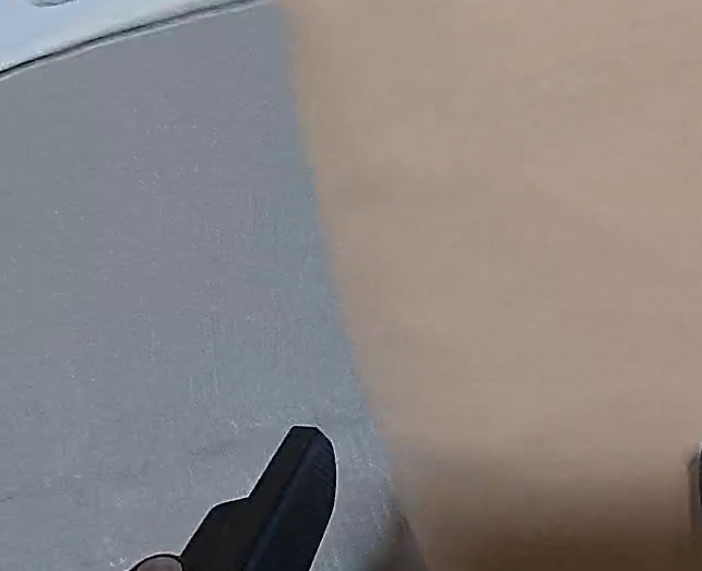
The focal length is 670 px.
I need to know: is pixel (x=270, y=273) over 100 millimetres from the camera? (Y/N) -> Y
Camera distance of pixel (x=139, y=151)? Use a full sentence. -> The camera's distance to pixel (x=139, y=151) comes out to 267 millimetres.
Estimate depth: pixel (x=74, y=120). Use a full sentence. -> Seen from the camera, pixel (x=74, y=120) lies at a depth of 278 millimetres.
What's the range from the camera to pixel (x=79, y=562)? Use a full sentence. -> The camera sees pixel (x=79, y=562) at a depth of 206 millimetres.
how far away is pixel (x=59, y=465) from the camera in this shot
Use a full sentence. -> The camera is separated from pixel (x=59, y=465) by 221 millimetres.
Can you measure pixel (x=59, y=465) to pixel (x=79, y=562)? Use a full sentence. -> Measured in 3D, the distance from pixel (x=59, y=465) to pixel (x=79, y=562) is 35 millimetres.
